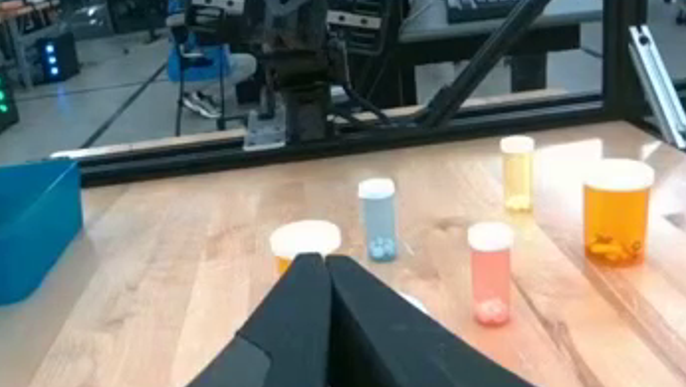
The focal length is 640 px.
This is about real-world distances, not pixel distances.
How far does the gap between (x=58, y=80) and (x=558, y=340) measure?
4057 mm

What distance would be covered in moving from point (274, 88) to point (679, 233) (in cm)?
44.5

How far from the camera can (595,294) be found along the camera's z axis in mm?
442

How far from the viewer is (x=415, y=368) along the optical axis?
69 millimetres

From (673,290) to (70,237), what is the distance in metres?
0.503

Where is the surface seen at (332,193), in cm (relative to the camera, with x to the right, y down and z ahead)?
(-1.3, 0.0, 65.7)

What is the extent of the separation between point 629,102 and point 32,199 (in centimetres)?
66.6

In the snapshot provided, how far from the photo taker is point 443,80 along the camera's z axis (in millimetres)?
1149

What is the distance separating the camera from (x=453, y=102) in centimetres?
75.7

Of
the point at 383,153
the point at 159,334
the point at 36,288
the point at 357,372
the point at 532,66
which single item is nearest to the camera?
the point at 357,372

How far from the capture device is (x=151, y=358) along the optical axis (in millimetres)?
415

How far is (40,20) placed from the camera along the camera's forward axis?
145.72 inches

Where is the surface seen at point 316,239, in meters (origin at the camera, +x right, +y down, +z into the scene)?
(-0.018, 0.029, 0.409)

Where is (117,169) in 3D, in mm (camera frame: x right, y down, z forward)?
(-275, -29, 756)

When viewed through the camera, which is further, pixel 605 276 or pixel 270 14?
pixel 270 14

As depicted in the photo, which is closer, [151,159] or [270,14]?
[270,14]

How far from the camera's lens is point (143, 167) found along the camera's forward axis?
758mm

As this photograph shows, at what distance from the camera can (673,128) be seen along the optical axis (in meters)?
0.689

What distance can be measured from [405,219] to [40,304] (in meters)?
0.315

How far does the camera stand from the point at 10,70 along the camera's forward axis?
3709mm

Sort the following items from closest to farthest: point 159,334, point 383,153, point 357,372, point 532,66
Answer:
point 357,372 < point 159,334 < point 383,153 < point 532,66

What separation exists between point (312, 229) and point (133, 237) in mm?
257

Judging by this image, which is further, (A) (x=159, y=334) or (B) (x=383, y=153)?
(B) (x=383, y=153)
